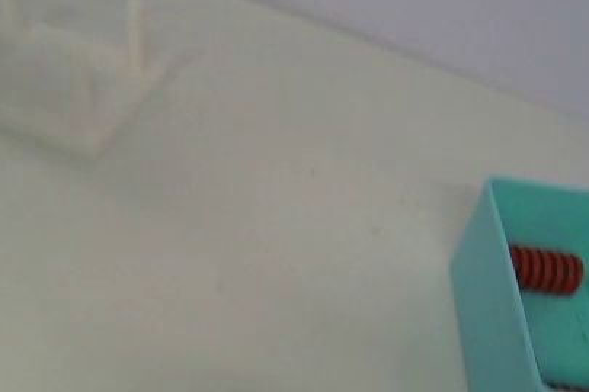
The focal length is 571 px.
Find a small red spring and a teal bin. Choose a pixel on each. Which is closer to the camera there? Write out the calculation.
Small red spring: pixel (547, 270), depth ≈ 36.0 cm
Teal bin: pixel (498, 350), depth ≈ 30.2 cm
Depths: 30.2 < 36.0
Answer: teal bin
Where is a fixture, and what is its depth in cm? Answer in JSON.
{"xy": [53, 72], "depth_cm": 46.3}
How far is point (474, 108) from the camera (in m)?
0.503
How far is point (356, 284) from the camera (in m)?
0.371
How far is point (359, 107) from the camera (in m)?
0.490
